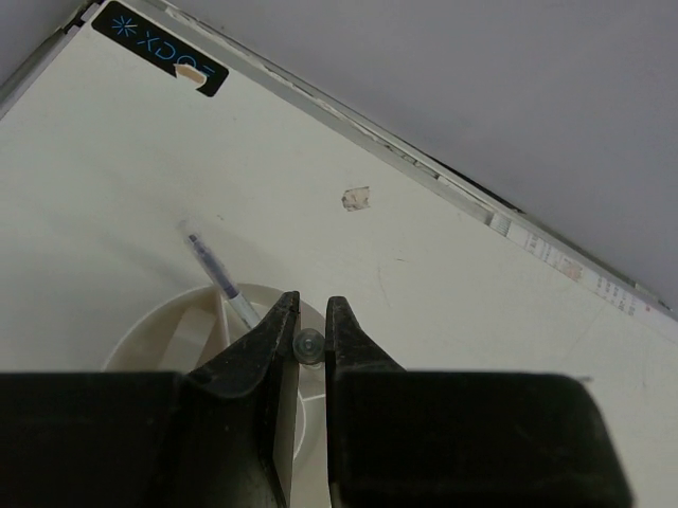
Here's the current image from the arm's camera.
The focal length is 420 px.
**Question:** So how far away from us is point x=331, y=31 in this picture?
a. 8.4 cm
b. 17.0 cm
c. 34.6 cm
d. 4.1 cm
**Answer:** c.

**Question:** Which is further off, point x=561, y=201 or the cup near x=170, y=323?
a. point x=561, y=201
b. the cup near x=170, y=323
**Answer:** a.

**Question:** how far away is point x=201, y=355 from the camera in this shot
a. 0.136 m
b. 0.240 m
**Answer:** b.

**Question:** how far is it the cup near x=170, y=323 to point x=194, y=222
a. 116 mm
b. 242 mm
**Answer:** a.

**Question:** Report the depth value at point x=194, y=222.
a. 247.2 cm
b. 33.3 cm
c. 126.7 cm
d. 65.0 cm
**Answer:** b.

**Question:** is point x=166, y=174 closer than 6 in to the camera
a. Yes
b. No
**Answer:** b.

